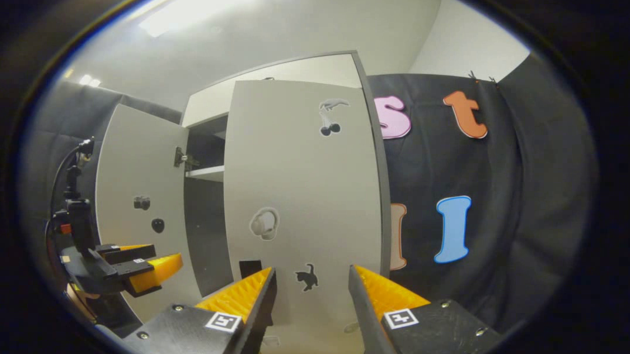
Is the point at column 197, row 116 further back in the scene than the point at column 160, row 154? Yes or no?
Yes.
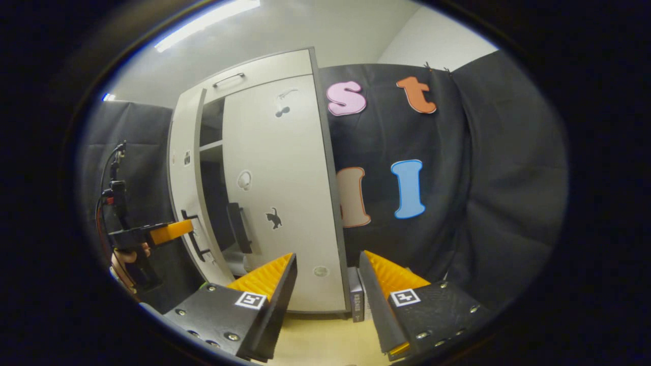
Is the point at column 453, row 244 further back in the scene than the point at column 303, row 118? Yes or no?
Yes.
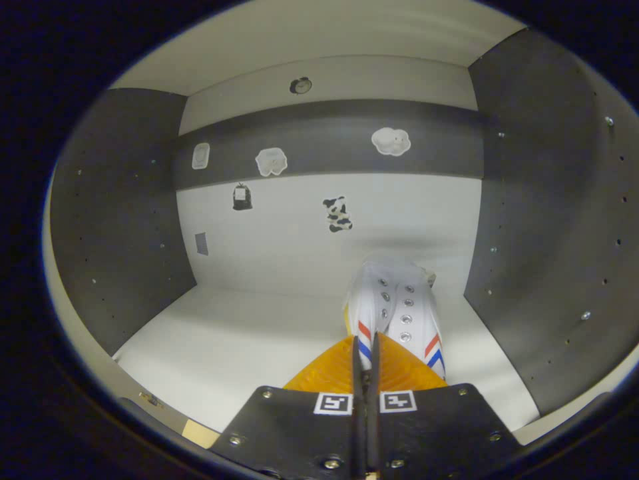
Is the point at column 530, row 195 further back in the scene than the point at column 393, row 161? Yes or no?
No.
